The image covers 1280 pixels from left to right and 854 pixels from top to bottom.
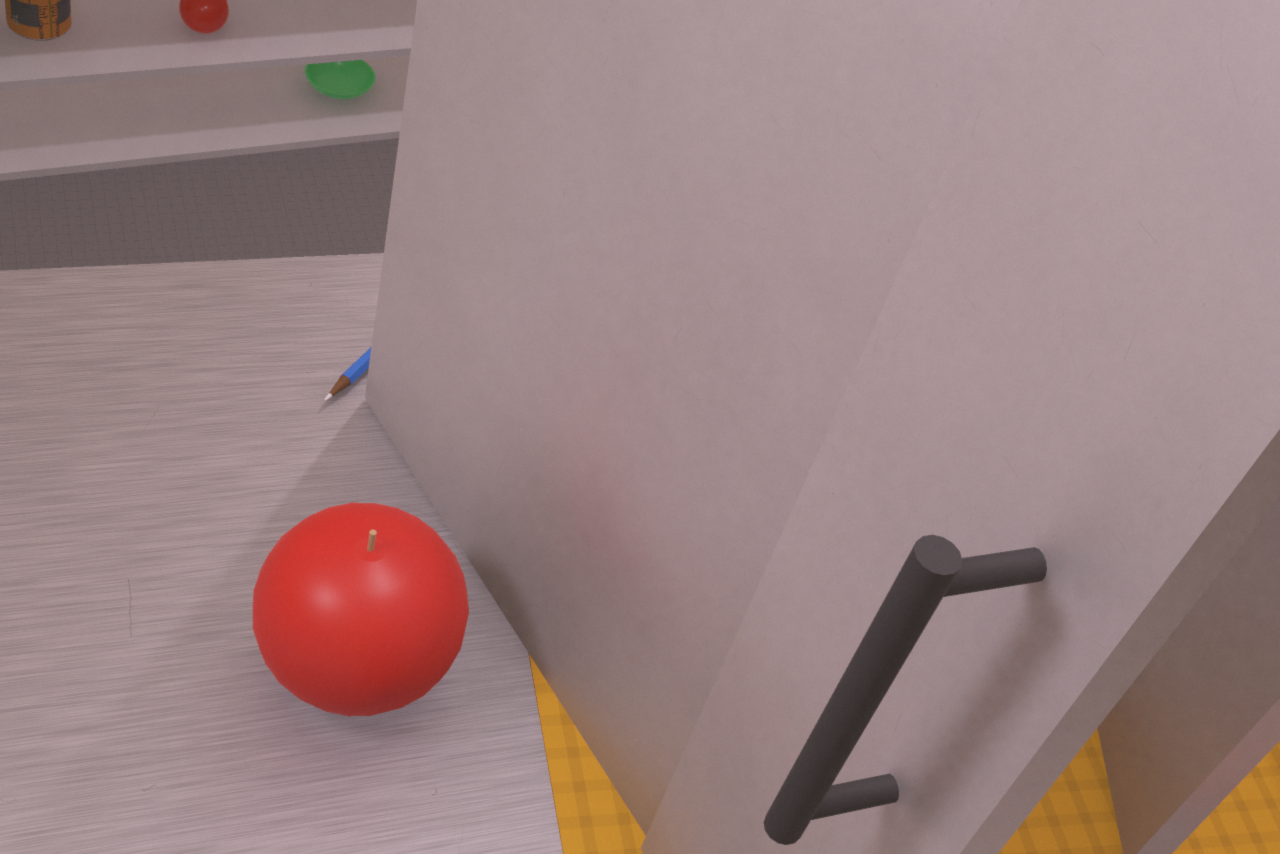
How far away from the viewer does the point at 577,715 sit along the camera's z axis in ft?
2.16

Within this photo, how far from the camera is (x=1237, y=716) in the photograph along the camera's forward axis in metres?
0.60

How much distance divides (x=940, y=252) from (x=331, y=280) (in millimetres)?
479

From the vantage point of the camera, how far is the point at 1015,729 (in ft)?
1.25

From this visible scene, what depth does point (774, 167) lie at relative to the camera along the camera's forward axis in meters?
0.45

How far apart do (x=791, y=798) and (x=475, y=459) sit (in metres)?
0.29

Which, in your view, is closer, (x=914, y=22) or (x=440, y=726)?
(x=914, y=22)

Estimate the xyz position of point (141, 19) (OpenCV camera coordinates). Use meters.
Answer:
(-0.621, -0.507, 2.000)

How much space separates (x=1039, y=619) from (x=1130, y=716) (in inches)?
13.90

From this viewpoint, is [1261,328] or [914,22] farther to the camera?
[914,22]

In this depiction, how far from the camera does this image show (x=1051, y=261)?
13.74 inches

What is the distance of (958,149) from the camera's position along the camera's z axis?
1.240ft

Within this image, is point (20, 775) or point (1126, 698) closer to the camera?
point (20, 775)

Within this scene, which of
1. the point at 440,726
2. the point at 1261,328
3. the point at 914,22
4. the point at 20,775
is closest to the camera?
the point at 1261,328

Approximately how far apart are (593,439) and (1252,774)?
0.36 m

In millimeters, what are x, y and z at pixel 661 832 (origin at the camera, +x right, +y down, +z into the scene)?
(8, 153, 607)

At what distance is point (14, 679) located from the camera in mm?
625

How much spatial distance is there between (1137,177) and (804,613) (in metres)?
0.20

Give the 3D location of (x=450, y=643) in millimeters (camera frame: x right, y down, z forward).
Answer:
(-73, 83, 619)

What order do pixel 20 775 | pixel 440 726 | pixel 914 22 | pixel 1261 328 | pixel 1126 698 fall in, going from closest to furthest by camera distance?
pixel 1261 328 < pixel 914 22 < pixel 20 775 < pixel 440 726 < pixel 1126 698

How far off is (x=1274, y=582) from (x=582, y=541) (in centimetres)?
25.8

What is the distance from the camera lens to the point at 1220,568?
0.33m

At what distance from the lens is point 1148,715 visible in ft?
2.21
